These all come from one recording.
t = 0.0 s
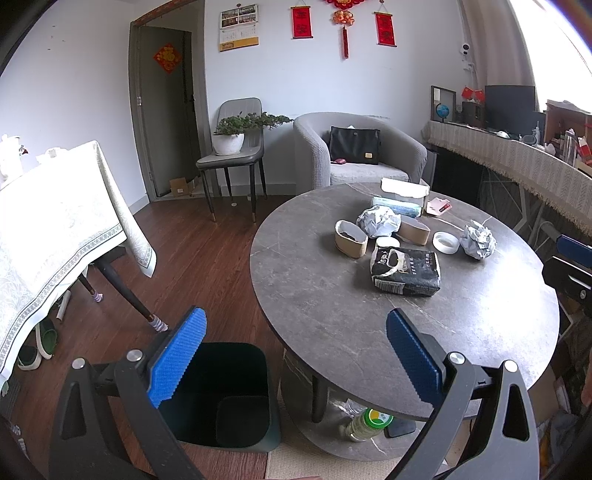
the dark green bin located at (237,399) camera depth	20.5 inches
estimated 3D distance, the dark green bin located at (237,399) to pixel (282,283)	20.5 inches
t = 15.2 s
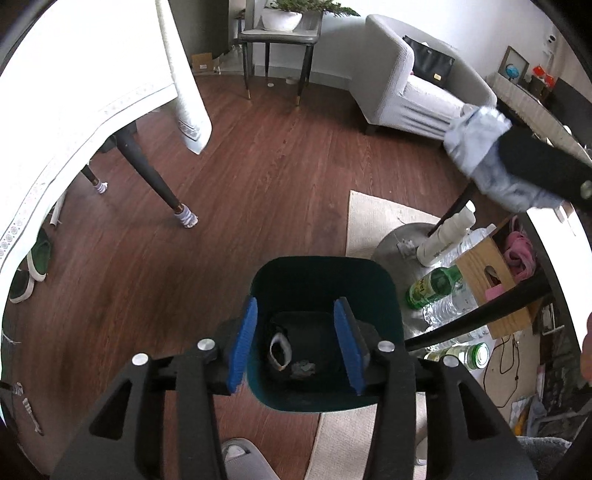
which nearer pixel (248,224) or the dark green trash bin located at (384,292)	the dark green trash bin located at (384,292)
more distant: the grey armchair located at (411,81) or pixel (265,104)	pixel (265,104)
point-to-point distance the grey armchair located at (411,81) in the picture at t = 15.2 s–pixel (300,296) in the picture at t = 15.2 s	38.9 inches
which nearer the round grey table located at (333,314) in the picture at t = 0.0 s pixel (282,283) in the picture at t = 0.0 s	the round grey table located at (333,314) in the picture at t = 0.0 s
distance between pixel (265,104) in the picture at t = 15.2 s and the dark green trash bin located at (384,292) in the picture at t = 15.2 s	46.6 inches
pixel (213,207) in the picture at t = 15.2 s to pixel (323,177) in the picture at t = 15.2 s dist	16.0 inches
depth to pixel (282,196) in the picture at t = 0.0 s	70.5 inches
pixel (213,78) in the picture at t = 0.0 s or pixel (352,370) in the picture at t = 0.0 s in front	pixel (352,370) in the picture at t = 0.0 s
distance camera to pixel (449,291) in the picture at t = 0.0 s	7.7 inches
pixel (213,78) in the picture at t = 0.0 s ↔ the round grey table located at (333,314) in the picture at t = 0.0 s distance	75.1 inches
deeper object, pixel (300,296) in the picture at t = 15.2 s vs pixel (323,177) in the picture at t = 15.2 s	pixel (323,177) in the picture at t = 15.2 s
